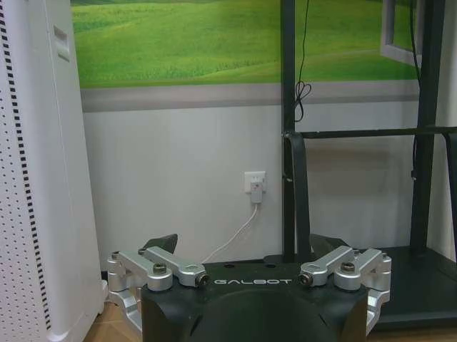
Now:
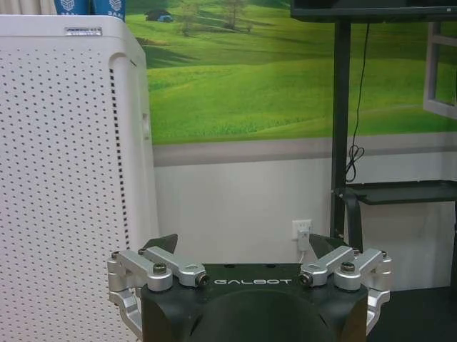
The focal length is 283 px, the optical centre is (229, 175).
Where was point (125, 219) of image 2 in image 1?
[18, 125]
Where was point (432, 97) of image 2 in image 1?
[390, 42]
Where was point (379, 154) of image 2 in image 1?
[335, 103]
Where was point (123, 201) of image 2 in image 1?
[15, 104]
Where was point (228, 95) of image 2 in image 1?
[173, 36]
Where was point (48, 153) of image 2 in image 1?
out of view
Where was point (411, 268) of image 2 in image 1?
[373, 226]
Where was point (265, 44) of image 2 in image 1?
out of view
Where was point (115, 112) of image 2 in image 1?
out of view
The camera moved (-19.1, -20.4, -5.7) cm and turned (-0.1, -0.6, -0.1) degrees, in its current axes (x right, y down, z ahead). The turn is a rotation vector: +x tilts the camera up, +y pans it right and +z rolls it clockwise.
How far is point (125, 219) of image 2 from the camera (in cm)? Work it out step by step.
Match in image 1: (18, 125)
Lens distortion: small
Corrected for the turn = (18, 125) rotated by (0.1, 0.6, 0.1) degrees = (23, 125)
Disparity in x = 23 - 125 = -102 px
Pixels from centre = 23 - 229 = -206 px
Depth = (focal length × move right - pixels from centre × move ahead) / disparity = (283 × (-19.1) - (-206) × (-5.7)) / (-102) = (-5405.3 - 1174.2) / (-102) = -6579.5 / (-102) = 64.5 cm
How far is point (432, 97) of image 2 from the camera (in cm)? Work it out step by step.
Match in image 1: (390, 42)
Lens distortion: small
Corrected for the turn = (390, 42) rotated by (0.1, 0.6, 0.1) degrees = (394, 41)
Disparity in y = 41 - 97 = -56 px
Pixels from centre = 41 - 175 = -134 px
Depth = (focal length × move down - pixels from centre × move ahead) / disparity = (283 × (-20.4) - (-134) × (-5.7)) / (-56) = (-5773.2 - 763.8) / (-56) = -6537 / (-56) = 116.7 cm
